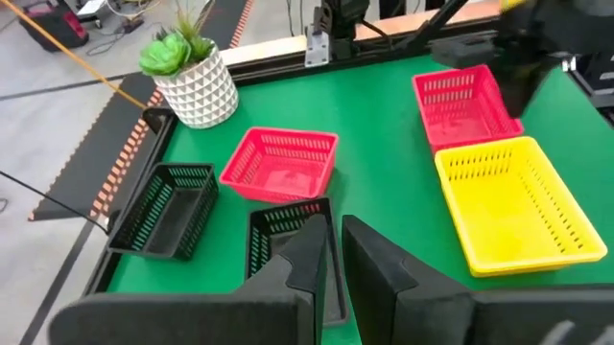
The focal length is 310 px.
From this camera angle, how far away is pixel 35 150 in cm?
237.5

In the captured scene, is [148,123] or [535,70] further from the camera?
[148,123]

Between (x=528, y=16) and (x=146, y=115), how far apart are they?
67.5 centimetres

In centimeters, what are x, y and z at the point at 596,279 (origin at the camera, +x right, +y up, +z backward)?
(29.7, -10.8, -31.9)

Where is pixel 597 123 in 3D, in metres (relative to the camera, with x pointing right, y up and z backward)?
(0.403, 0.074, -0.431)

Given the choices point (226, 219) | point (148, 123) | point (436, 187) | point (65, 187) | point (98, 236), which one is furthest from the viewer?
point (65, 187)

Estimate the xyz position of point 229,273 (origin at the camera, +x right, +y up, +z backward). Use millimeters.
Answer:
(-108, -132, -418)

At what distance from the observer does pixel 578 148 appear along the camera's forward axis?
41.4 cm

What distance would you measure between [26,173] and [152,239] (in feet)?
8.22

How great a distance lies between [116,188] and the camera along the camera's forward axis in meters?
1.84

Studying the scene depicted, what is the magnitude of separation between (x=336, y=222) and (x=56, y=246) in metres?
2.06

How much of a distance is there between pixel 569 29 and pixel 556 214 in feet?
0.61

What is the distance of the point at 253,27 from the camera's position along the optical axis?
2.82m

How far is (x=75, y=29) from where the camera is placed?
11.048ft

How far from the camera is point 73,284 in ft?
5.16

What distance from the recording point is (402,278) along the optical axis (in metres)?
0.06

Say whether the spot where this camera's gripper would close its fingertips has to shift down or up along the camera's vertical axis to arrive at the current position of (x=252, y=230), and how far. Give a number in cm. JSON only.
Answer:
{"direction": "down", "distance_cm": 5.1}

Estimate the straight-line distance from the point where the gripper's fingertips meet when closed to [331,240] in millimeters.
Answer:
303

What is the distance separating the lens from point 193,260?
1.456ft

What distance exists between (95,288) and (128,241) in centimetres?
7.5

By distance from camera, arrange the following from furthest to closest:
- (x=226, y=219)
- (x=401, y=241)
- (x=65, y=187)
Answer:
(x=65, y=187) → (x=226, y=219) → (x=401, y=241)

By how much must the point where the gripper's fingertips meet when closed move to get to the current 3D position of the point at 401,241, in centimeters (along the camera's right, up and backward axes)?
(10.6, -6.5, -28.3)

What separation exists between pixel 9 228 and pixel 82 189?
22.03 inches

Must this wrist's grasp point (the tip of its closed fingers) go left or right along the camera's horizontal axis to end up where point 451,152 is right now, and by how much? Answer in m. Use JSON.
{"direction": "right", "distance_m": 0.166}

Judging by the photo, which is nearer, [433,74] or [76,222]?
[433,74]

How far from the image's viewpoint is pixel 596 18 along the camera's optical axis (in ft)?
0.78
